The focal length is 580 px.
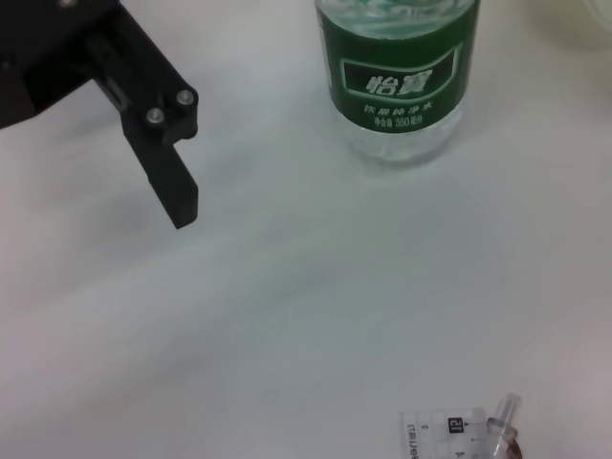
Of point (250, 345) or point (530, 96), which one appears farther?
point (530, 96)

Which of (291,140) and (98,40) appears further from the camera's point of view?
(291,140)

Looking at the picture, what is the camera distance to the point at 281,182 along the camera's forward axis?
0.271m

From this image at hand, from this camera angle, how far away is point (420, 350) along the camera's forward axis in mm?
228

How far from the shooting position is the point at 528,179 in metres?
0.259

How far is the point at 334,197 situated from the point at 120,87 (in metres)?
0.122

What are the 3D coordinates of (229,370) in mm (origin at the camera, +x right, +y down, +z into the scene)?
(-33, 56, 233)

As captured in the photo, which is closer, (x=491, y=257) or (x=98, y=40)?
(x=98, y=40)

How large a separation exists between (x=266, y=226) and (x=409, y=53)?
10.2 cm

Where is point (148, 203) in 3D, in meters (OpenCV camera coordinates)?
(-0.078, -0.013, 0.276)

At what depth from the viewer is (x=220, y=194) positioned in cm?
27.2

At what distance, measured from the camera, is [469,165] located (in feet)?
0.869

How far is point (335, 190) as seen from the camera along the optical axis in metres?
0.265

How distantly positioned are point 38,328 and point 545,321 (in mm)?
211

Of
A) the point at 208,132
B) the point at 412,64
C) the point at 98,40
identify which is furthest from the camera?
the point at 208,132

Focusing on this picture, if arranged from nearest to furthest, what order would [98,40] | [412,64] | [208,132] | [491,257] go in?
[98,40]
[412,64]
[491,257]
[208,132]

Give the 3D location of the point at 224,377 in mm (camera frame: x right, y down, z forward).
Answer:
(-35, 59, 232)

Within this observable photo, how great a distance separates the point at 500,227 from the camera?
0.249 metres

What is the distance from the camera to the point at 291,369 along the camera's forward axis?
0.230m

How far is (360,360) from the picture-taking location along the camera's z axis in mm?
229

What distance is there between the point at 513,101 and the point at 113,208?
19.9 centimetres

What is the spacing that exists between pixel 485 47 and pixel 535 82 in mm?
34

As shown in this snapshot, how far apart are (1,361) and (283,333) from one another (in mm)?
121
